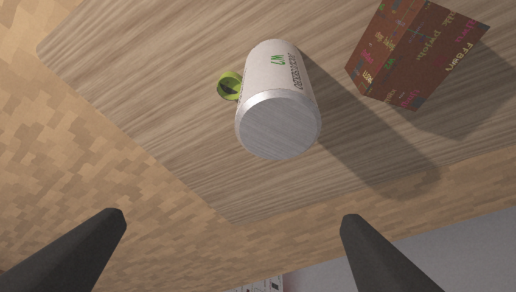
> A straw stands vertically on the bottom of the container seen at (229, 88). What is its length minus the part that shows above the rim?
roughly 1.2 cm
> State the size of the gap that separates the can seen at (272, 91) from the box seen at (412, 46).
roughly 4.6 cm
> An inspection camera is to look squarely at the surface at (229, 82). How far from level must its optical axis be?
roughly 90 degrees
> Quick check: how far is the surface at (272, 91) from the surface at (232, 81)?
roughly 13.2 cm
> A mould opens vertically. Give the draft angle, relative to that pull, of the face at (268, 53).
roughly 0 degrees
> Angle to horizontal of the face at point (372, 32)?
roughly 90 degrees
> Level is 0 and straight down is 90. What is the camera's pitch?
roughly 50 degrees
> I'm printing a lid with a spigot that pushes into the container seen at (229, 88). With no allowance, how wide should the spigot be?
roughly 2.9 cm
